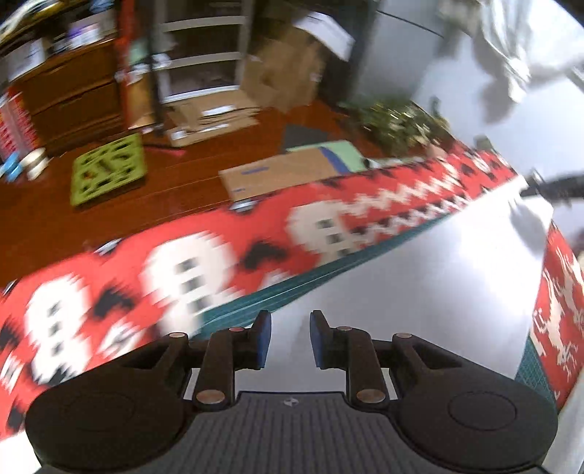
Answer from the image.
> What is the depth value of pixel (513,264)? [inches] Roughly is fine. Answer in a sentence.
Relative to the camera, pixel (513,264) sits at a depth of 10 inches.
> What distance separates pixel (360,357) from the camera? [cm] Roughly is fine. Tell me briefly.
The z-distance from the camera to pixel (360,357) is 8 centimeters.
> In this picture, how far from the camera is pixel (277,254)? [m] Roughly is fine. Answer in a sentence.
In this image, the depth of pixel (277,254) is roughly 0.22 meters.
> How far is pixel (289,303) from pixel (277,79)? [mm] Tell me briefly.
The Euclidean distance from pixel (289,303) to pixel (277,79) measures 1249 millimeters.
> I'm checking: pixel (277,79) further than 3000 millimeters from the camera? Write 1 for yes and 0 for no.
0
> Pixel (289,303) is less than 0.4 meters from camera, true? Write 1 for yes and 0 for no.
1
